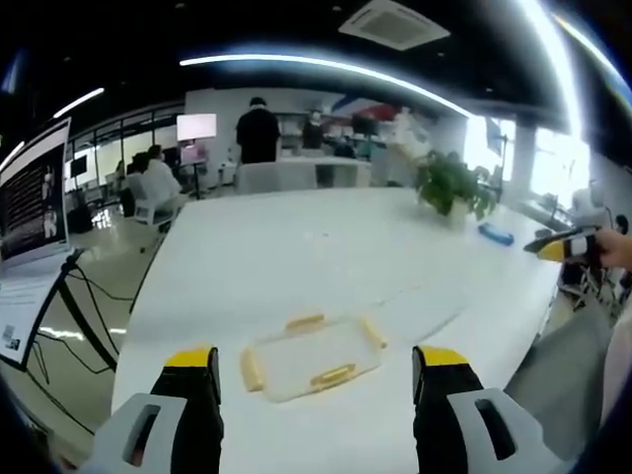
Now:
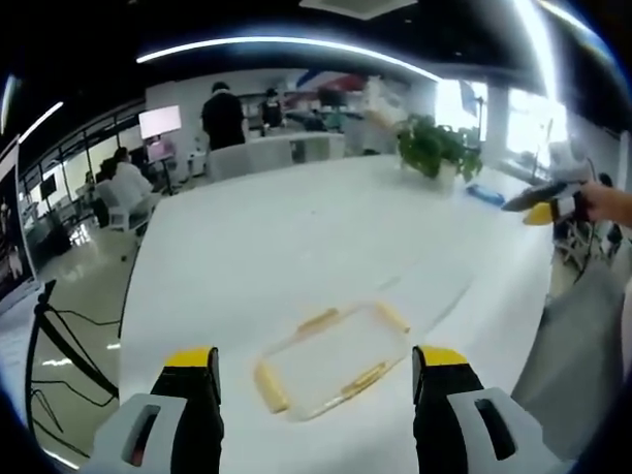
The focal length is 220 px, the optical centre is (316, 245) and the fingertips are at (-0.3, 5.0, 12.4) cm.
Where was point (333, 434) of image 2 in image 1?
[296, 418]
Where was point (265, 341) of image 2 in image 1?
[257, 333]
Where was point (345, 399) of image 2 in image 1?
[314, 391]
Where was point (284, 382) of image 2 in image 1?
[264, 368]
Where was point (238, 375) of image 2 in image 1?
[227, 356]
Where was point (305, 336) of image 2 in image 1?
[292, 334]
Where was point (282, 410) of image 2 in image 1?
[257, 390]
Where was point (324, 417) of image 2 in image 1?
[294, 403]
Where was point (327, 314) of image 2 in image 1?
[314, 318]
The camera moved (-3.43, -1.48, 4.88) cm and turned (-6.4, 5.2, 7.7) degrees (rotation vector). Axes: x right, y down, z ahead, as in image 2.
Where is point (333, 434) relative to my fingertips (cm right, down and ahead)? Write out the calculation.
Same point in image 1: (296, 418)
Lens distortion: too large to triangulate
Estimated depth ≈ 16.5 cm
Right of the camera ≈ 1.7 cm
Down from the camera ≈ 19.5 cm
Offset = (right, down, depth) - fingertips = (1.7, 19.5, 16.5) - (-0.3, 5.0, 12.4) = (2.0, 14.5, 4.1) cm
Between the fingers? no
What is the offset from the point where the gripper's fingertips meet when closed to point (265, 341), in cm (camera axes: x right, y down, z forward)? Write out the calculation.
Same point in image 1: (257, 333)
Lens distortion: small
Without the rotation = (257, 333) rotated by (6.4, -5.2, -7.7) degrees = (249, 316)
Shift in y = 316 - 341 = -25 px
Pixels from centre = 316 - 245 = 71 px
Depth = (focal length × move down - pixels from centre × move ahead) / shift = (220 × (-1.48) - 71 × 4.88) / (-25) = (-325.6 - 346.48) / (-25) = -672.08 / (-25) = 26.9 cm
Right of the camera ≈ -6.8 cm
Down from the camera ≈ 12.7 cm
Offset = (right, down, depth) - fingertips = (-6.8, 12.7, 26.9) - (-0.3, 5.0, 12.4) = (-6.5, 7.7, 14.5) cm
Between the fingers? no
